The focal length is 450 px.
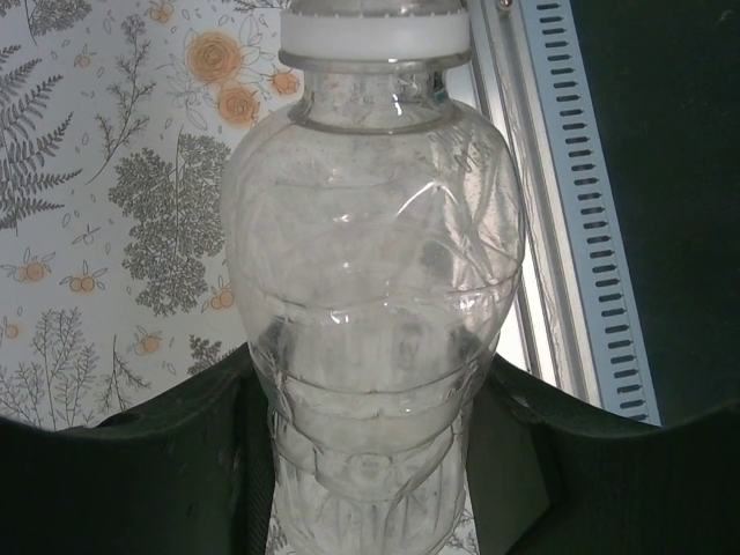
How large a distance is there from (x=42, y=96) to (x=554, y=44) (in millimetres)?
384

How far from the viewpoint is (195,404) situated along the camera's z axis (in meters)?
0.08

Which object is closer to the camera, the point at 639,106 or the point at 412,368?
the point at 412,368

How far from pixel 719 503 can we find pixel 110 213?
35.6cm

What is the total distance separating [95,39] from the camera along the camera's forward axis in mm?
329

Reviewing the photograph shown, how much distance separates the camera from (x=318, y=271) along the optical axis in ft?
0.24

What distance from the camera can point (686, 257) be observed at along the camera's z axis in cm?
33.6

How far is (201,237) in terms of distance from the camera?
12.54 inches

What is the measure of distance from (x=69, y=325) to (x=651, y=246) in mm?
421

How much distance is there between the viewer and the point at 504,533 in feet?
0.27

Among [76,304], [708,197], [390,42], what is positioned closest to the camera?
[390,42]

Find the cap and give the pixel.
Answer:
[376, 29]

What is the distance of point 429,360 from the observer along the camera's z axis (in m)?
0.08

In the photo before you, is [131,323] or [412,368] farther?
[131,323]

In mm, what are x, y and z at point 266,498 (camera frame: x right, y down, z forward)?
(-26, 57, 117)

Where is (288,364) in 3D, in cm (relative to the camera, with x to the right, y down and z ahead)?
(-1.4, 1.6, 8.2)

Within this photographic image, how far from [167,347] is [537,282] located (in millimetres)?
265

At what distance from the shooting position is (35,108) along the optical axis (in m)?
0.32
